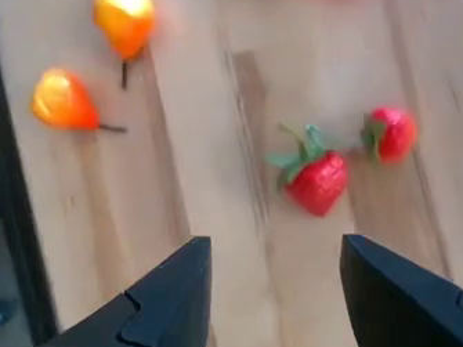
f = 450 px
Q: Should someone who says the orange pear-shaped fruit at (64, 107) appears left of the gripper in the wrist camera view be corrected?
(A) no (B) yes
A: A
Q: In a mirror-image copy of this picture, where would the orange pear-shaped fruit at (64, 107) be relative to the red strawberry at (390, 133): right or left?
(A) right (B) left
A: A
